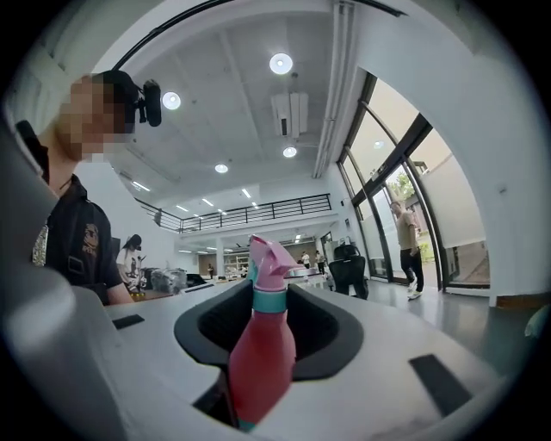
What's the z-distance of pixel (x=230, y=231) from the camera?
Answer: 5.12 m
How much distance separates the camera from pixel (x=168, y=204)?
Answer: 5.32 m
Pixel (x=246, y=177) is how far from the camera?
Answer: 5.13 m
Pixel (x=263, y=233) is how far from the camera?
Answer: 5.06 m
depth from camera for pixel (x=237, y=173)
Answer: 5.14 m
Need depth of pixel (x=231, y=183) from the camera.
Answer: 5.14 m
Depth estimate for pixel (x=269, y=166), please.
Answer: 5.11 m
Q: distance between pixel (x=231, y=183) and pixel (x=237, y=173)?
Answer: 0.50 m
